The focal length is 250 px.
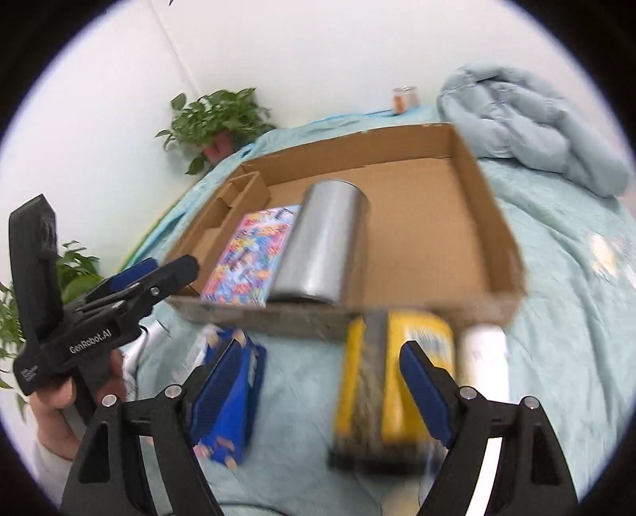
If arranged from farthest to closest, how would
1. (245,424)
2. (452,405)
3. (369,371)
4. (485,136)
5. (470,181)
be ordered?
(485,136)
(470,181)
(245,424)
(369,371)
(452,405)

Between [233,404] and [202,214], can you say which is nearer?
[233,404]

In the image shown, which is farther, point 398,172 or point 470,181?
point 398,172

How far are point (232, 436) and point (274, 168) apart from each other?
51.2 cm

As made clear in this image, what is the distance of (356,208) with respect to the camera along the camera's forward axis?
25.5cm

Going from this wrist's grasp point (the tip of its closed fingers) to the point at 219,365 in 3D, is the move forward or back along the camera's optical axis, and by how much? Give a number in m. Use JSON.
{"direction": "back", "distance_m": 0.042}

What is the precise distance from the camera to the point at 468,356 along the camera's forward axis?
0.161m

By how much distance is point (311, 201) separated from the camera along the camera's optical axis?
0.860ft

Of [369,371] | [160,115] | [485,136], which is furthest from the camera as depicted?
[160,115]

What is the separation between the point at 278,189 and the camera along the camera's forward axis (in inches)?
20.23

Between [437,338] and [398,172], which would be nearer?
[437,338]

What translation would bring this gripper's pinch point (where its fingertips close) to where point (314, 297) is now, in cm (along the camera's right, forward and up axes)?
(-0.6, 6.4, 1.7)

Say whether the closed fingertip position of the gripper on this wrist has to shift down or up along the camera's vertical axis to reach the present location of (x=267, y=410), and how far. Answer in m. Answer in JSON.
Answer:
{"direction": "down", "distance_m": 0.098}

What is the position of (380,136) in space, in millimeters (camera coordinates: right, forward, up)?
(113, 404, 259)

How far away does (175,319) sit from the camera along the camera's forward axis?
343 millimetres

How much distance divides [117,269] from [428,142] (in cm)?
102.8

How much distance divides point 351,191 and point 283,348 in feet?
0.617

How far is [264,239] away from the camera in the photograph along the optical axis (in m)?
0.341

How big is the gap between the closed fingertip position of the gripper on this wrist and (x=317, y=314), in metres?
0.059

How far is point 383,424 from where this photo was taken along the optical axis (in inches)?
4.27

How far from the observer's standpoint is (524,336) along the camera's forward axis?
0.564 ft

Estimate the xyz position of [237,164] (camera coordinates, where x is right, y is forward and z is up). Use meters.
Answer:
(-0.276, 0.723, 0.360)

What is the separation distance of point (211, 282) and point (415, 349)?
0.302m

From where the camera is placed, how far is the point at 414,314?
147 millimetres

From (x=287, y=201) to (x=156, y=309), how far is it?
0.330m

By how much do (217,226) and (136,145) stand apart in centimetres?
68.9

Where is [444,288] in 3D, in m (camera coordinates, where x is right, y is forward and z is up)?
(0.132, 0.238, -0.017)
